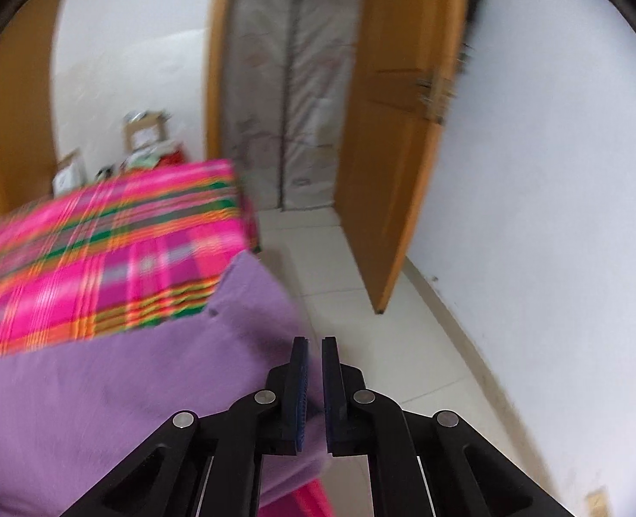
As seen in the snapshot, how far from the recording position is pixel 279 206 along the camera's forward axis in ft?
6.336

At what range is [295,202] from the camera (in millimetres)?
1950

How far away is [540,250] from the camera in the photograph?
0.656m

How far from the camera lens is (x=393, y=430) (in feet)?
0.195

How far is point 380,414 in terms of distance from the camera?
0.067m

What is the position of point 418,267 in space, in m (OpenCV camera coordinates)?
(0.540, 0.046, 1.366)

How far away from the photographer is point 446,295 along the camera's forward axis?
1163 millimetres

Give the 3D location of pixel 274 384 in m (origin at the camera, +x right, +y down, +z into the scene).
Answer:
(-0.016, 0.047, 0.091)

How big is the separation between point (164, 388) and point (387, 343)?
106.8 centimetres

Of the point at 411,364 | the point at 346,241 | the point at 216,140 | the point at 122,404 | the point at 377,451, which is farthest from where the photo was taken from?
the point at 346,241

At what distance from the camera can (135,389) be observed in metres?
0.132

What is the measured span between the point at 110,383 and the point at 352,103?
1.724 metres

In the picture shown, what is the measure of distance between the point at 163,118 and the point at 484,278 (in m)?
1.671

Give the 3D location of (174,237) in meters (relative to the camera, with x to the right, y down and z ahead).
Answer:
(-0.173, -0.028, 0.289)

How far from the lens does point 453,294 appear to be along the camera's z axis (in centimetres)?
111.6

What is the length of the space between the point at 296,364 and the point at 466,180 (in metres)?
1.128

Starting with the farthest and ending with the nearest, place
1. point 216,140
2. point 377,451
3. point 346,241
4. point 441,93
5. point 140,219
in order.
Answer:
1. point 346,241
2. point 216,140
3. point 441,93
4. point 140,219
5. point 377,451

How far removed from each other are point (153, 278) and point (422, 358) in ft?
3.574

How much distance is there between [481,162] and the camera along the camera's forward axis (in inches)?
33.51

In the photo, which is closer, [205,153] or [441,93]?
[441,93]

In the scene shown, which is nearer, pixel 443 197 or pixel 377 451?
pixel 377 451

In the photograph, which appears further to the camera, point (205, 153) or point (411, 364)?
point (205, 153)

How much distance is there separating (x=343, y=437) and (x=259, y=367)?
106mm
